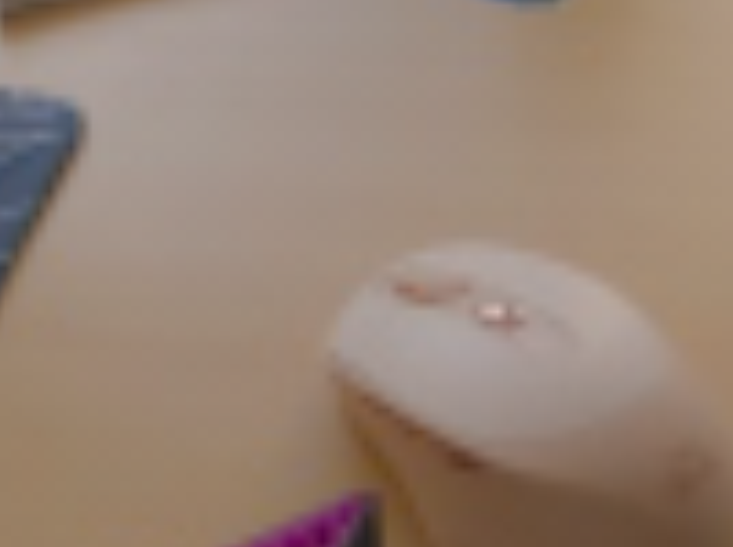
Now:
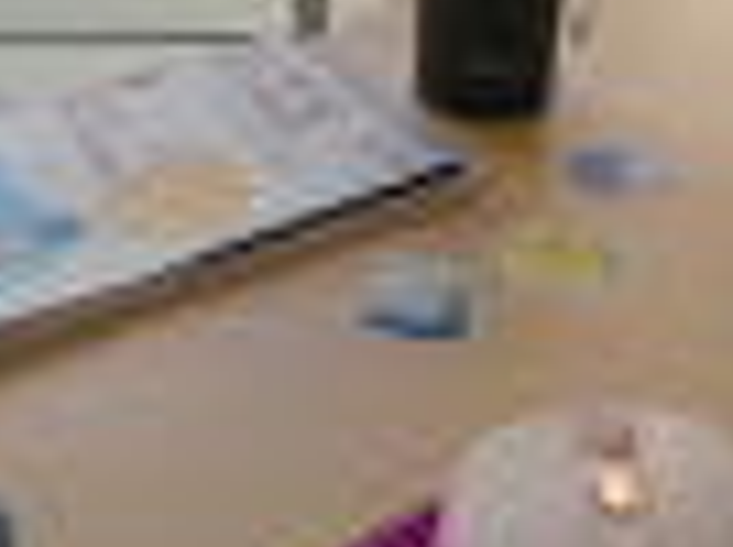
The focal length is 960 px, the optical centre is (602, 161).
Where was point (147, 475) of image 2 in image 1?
[230, 86]
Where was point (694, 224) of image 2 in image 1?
out of view
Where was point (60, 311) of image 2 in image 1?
out of view
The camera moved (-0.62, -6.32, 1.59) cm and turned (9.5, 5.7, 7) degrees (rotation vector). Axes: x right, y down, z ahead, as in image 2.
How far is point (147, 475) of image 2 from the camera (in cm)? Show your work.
In image 1: (230, 86)
Lens distortion: too large to triangulate
Depth ≈ 28.6 cm
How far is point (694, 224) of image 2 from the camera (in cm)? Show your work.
In image 1: out of view, so can't triangulate
Depth ≈ 45.9 cm
